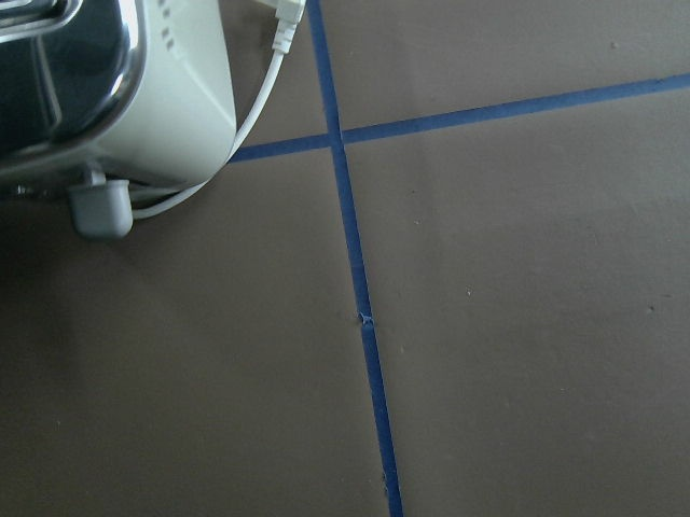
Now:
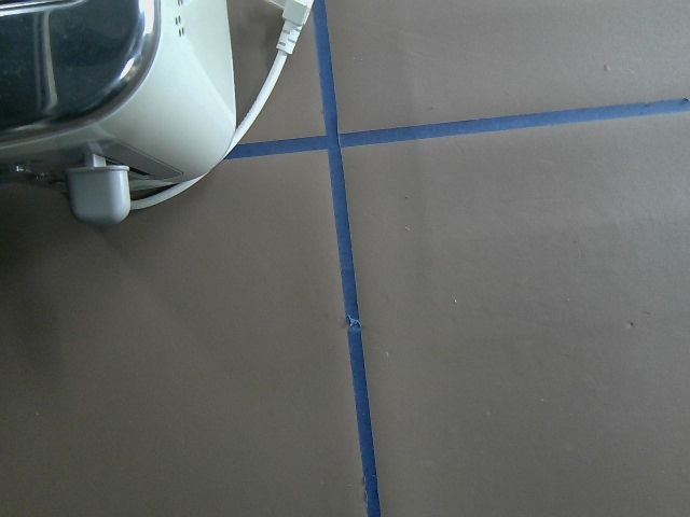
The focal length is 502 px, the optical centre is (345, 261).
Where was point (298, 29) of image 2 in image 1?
[293, 28]
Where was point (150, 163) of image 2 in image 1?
[150, 174]
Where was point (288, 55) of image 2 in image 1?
[285, 54]
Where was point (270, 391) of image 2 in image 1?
[286, 392]
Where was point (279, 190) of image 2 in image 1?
[284, 191]
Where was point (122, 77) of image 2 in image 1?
[112, 94]
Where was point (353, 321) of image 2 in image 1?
[366, 318]
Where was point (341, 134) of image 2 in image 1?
[343, 131]
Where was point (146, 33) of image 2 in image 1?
[132, 49]
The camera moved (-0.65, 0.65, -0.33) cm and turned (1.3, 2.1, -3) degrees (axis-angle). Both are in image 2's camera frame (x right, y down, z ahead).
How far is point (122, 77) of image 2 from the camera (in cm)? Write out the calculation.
Match in image 1: (112, 94)
Lens distortion: small
Without the rotation = (112, 94) rotated by (-1.3, -2.1, 3) degrees = (100, 91)
Disparity in x = 100 - 122 = -22 px
Pixels from centre = 100 - 345 = -245 px
Depth = (focal length · move right - pixels from centre · move ahead) / disparity = (502 · (-0.65) - (-245) · (-0.33)) / (-22) = (-326.3 - 80.85) / (-22) = -407.15 / (-22) = 18.5 cm
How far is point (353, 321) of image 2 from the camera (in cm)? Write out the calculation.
Match in image 1: (366, 318)
Lens distortion: small
Without the rotation = (366, 318) rotated by (-1.3, -2.1, 3) degrees = (344, 330)
Disparity in x = 344 - 353 = -9 px, too small to triangulate
Depth ≈ 36.6 cm
